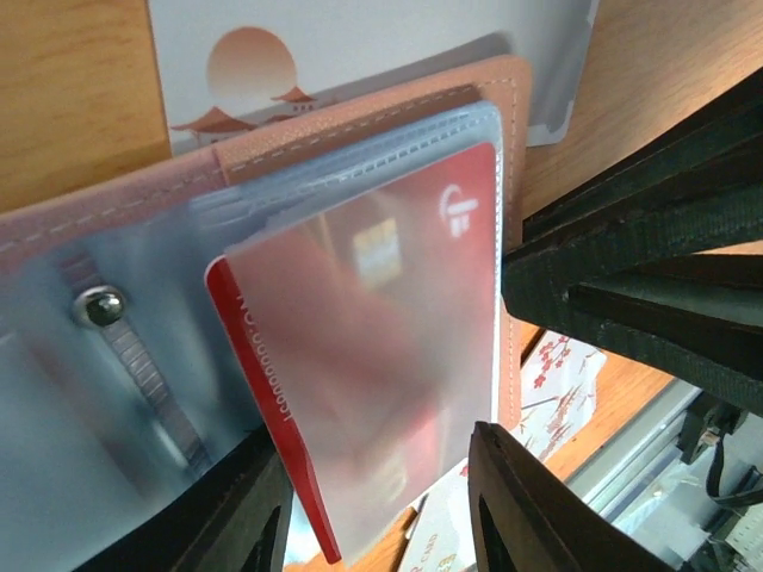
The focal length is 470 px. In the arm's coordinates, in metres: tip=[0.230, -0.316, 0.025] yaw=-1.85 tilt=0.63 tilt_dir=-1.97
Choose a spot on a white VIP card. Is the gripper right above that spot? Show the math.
White VIP card: pixel (244, 64)
Going straight down, the gripper lands at: (378, 445)
Error right in the image ≈ -0.014 m
Error up in the image ≈ 0.071 m
Image right, in the arm's axes = (cos(yaw), sin(yaw)) = (cos(-1.85), sin(-1.85)) = (-0.276, -0.961)
Image up, in the arm's axes = (-sin(yaw), cos(yaw)) = (0.961, -0.276)
Move = error right · image right + error up · image up = -0.014 · (-0.276, -0.961) + 0.071 · (0.961, -0.276) = (0.072, -0.006) m
New position = tip + move = (0.230, -0.316) + (0.072, -0.006) = (0.302, -0.322) m
Length of the move = √(0.072² + (-0.006)²) = 0.072 m
Lined up (within 0.02 m)? 0.072 ≥ 0.02, so no
